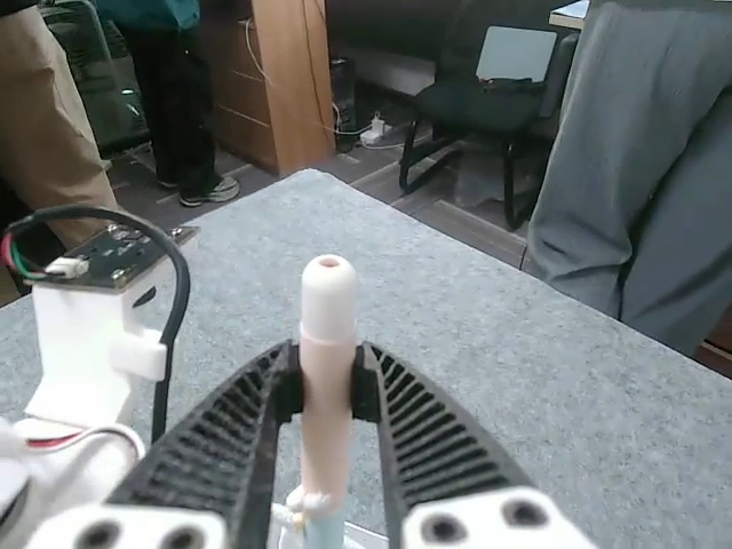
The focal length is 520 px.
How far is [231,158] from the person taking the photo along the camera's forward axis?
6.535 feet

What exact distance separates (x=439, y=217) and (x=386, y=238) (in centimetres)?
106.1

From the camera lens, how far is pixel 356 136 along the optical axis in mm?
2065

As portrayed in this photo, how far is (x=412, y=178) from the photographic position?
5.928 feet

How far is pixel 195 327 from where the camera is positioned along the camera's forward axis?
1.636 ft

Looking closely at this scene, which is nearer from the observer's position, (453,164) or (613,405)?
(613,405)

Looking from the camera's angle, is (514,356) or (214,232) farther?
(214,232)

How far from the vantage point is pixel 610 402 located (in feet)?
1.38

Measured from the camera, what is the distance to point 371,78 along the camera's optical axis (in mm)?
2087

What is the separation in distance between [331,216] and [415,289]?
16.1 centimetres

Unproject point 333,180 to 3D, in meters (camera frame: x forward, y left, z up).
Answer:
(0.690, 0.035, 0.116)

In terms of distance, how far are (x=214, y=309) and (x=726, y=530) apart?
447 mm

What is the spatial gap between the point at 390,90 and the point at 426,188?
1.727 ft

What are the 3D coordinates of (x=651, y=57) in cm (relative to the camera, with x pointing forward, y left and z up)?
(58.2, -32.5, 23.3)

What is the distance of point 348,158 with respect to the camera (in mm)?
1937

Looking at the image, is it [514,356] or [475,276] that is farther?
[475,276]

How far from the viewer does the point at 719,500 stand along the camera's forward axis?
35.9 cm
